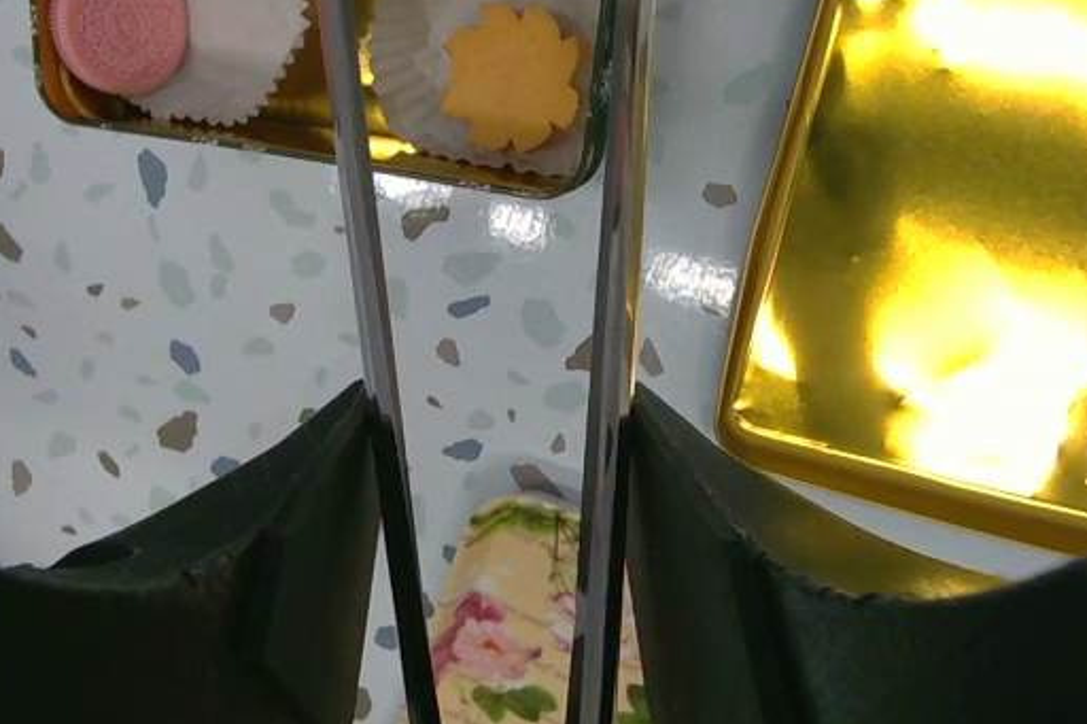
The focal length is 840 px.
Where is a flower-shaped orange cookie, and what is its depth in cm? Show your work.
Location: (512, 90)
Edge pixels: (508, 144), (515, 13)
Apparent span = √((515 - 508)² + (144 - 13)²) = 131 px
Actual span ≈ 3.7 cm
Distance from the camera = focal length · actual span / apparent span = 840 · 3.7 / 131 = 23.7 cm
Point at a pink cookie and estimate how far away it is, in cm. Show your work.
Location: (119, 11)
Edge pixels: (52, 21), (187, 21)
Apparent span = 187 - 52 = 135 px
Actual span ≈ 4.4 cm
Distance from the camera = focal length · actual span / apparent span = 840 · 4.4 / 135 = 27.4 cm
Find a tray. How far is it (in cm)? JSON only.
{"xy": [950, 349], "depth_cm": 25.2}
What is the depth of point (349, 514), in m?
0.113
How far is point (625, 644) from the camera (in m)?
0.320
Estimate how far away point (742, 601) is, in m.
0.071
